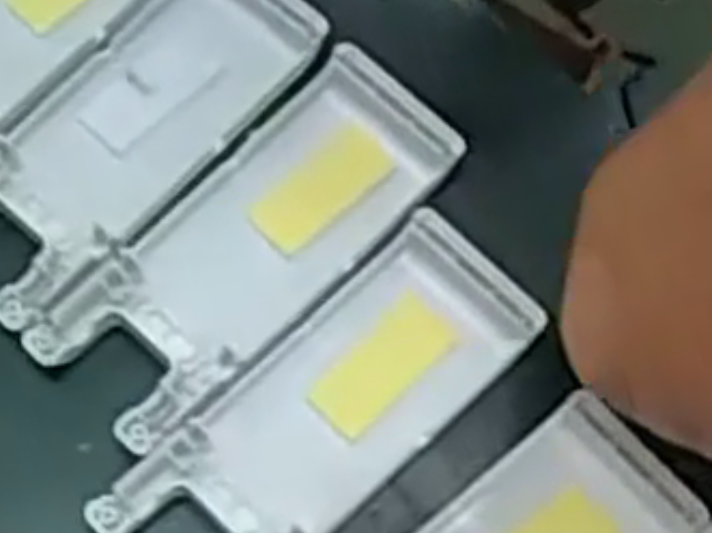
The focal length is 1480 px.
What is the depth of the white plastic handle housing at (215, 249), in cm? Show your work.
Endpoints: (114, 433), (446, 126)
True size ≈ 10.4 cm
Size in pixels = √((446 − 114)² + (433 − 126)²) = 452 px
Depth = focal length × true size / size in pixels = 1480 × 10.4 / 452 = 34.1 cm
